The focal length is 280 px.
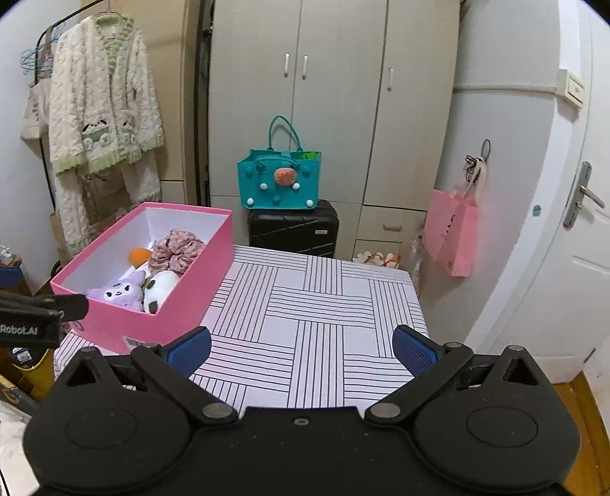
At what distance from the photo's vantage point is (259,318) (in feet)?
1.475

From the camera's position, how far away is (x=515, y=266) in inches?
27.21

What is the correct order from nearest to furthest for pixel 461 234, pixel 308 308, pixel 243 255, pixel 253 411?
pixel 253 411 < pixel 308 308 < pixel 243 255 < pixel 461 234

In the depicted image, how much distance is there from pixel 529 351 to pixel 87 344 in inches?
56.05

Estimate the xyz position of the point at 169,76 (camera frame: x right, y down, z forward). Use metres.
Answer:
(-0.595, -0.861, 0.985)

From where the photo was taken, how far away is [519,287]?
72.6 cm

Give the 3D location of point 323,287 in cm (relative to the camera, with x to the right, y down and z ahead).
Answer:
(4.4, 4.3, 53.1)

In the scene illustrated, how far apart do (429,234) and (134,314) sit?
44.03 inches

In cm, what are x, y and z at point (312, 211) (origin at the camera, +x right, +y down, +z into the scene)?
(4.9, -21.0, 110.8)

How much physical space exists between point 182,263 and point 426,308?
3.866 feet

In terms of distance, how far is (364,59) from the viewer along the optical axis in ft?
2.994

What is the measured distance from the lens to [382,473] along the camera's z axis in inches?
1.56

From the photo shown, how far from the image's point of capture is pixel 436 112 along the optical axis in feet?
3.367

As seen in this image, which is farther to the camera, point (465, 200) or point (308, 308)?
point (465, 200)

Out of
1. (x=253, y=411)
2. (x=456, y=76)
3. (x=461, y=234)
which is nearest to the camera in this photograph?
(x=253, y=411)

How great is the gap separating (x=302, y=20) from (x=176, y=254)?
3.397ft

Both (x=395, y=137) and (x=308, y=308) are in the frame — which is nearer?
(x=308, y=308)

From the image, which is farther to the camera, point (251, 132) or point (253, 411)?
point (251, 132)

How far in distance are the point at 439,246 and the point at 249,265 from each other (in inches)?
31.51

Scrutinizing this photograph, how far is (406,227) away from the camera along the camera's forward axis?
1362 millimetres

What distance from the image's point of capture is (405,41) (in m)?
0.850

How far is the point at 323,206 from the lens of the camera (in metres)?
1.158

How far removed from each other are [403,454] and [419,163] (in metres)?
1.340
